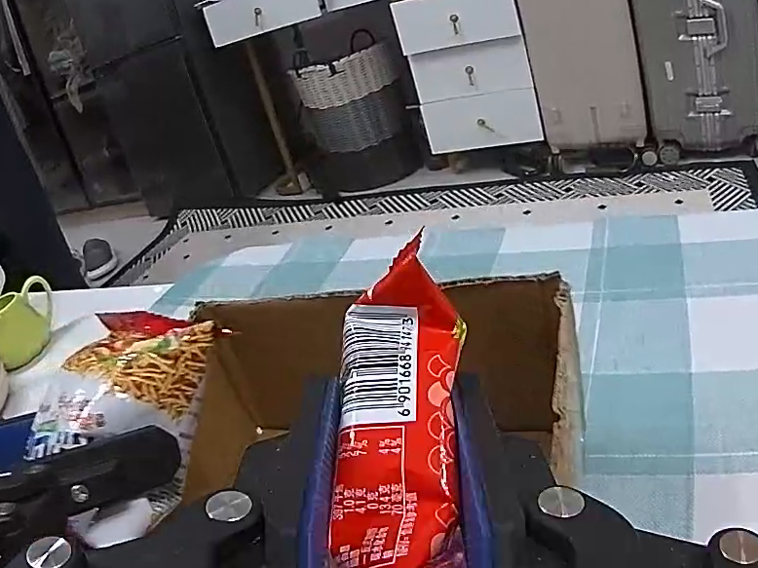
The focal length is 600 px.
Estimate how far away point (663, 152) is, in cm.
173.7
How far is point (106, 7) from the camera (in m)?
2.297
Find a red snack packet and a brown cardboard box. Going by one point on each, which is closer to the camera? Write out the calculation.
Red snack packet: at (397, 487), depth ≈ 9.2 cm
Brown cardboard box: at (520, 342), depth ≈ 30.8 cm
Compare the depths: 9.2 < 30.8
Closer: red snack packet
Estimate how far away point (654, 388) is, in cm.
35.7
